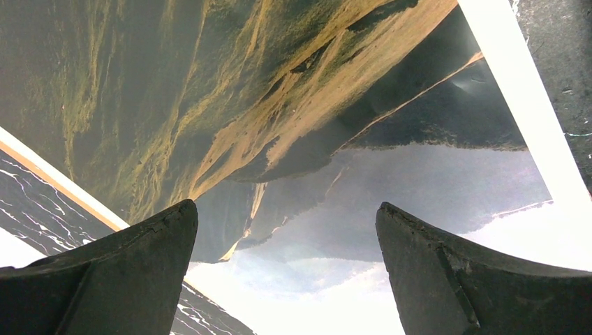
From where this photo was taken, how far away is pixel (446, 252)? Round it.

Approximately 0.08 m.

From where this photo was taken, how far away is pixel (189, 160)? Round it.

Approximately 0.19 m.

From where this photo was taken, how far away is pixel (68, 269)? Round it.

Approximately 0.06 m.

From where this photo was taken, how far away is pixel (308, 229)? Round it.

Approximately 0.20 m.

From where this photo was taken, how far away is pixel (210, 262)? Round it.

Approximately 0.26 m.

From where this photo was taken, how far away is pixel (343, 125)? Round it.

Approximately 0.15 m.

